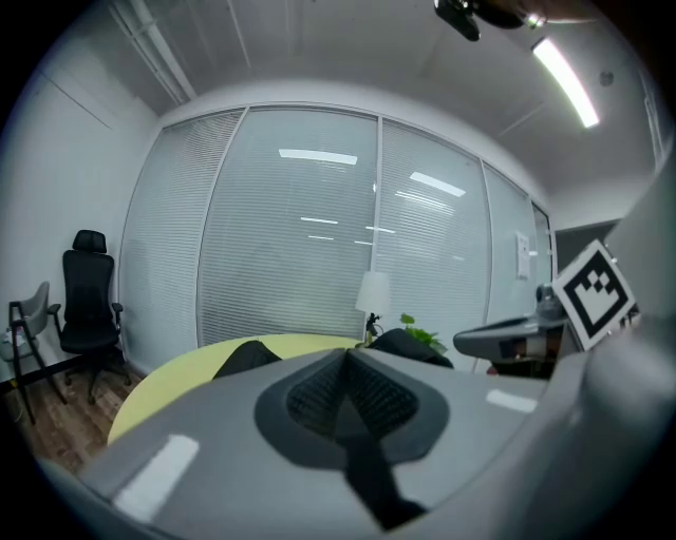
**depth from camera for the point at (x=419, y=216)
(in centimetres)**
100.4

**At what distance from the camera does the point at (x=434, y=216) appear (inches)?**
40.1

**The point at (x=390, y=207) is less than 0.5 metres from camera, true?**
No.

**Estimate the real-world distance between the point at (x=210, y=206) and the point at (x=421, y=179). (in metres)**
1.501

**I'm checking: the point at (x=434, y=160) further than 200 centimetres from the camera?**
No.

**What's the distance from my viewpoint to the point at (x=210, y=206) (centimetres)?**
84.1

